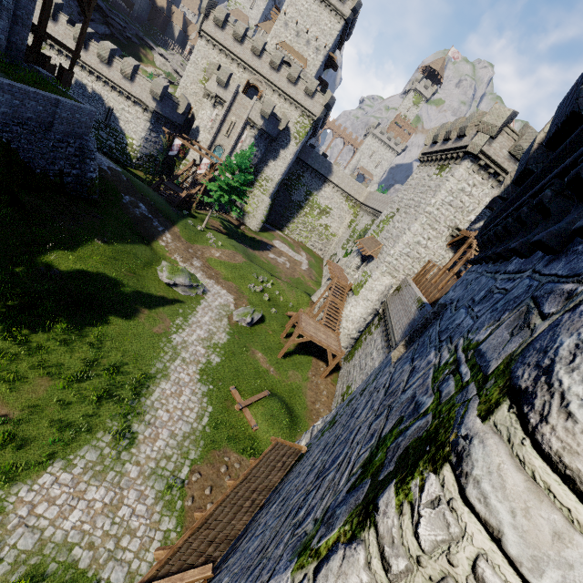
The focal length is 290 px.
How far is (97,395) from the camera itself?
12.8 metres

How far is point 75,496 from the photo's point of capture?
973 centimetres

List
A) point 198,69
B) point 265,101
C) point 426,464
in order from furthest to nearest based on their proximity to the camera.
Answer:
point 198,69, point 265,101, point 426,464

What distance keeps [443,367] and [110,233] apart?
24515 millimetres

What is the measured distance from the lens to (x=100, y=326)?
50.5ft

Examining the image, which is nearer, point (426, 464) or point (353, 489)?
point (426, 464)

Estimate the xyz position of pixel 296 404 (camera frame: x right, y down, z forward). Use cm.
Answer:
(34, 768, 1991)

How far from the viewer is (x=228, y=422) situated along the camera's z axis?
15.6m

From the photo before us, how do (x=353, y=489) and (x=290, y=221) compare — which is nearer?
(x=353, y=489)

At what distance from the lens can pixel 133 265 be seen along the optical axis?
830 inches

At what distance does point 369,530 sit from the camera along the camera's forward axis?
1763 mm

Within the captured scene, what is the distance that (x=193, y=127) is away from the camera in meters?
43.8

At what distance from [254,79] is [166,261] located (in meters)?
34.2

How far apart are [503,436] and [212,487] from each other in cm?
1418

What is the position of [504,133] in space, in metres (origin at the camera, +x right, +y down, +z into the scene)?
(15.08, -11.21, 20.67)

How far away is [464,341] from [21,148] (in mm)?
23970

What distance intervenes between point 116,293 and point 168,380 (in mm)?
6827

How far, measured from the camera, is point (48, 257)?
16516 millimetres

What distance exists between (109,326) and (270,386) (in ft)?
34.4

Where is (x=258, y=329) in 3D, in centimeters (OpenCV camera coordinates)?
(-286, 325, 2505)

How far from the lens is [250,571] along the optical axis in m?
3.26

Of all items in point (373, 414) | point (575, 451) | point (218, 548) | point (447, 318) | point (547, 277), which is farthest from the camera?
point (218, 548)
